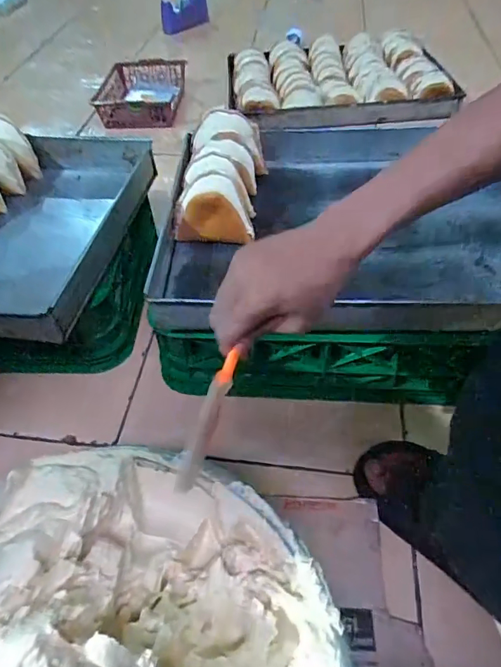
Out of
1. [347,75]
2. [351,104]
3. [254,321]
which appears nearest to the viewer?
[254,321]

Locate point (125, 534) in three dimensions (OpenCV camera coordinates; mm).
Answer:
(-115, 185, 417)

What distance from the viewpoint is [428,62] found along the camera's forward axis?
1331 millimetres

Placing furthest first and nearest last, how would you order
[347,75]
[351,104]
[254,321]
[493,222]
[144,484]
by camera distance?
[347,75] → [351,104] → [493,222] → [144,484] → [254,321]

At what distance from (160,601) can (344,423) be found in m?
0.372

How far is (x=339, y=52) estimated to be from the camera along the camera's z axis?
1.436 m

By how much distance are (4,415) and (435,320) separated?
62.2cm

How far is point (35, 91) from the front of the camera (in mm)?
1526

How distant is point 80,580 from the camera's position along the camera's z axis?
34.9 cm

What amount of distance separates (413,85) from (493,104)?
106.3 centimetres

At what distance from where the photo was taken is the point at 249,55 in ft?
4.478

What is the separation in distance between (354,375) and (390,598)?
0.273 meters

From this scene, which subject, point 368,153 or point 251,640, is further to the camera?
point 368,153

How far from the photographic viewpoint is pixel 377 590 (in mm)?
518

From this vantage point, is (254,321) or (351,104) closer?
(254,321)

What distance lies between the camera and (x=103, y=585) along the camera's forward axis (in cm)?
35.4

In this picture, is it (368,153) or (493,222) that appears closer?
(493,222)

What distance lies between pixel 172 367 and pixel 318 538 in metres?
0.310

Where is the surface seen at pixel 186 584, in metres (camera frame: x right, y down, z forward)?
(-0.061, 0.237, 0.428)

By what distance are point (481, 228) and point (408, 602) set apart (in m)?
0.515

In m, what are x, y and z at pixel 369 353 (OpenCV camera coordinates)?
(0.158, 0.027, 0.610)

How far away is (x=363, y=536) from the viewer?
545 mm

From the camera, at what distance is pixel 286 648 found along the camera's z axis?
0.391m
